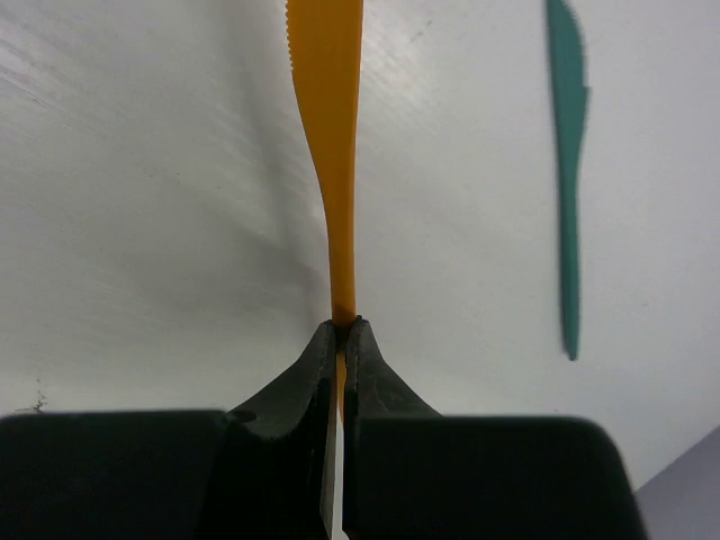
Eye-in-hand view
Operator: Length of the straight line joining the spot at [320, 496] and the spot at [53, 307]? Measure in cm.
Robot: 11cm
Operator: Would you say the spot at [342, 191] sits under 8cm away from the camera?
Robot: No
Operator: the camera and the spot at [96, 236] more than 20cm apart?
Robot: No
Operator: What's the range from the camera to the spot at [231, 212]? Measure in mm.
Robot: 137mm
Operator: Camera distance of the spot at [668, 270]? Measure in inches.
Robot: 10in
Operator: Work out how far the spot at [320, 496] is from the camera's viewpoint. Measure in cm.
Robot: 7cm
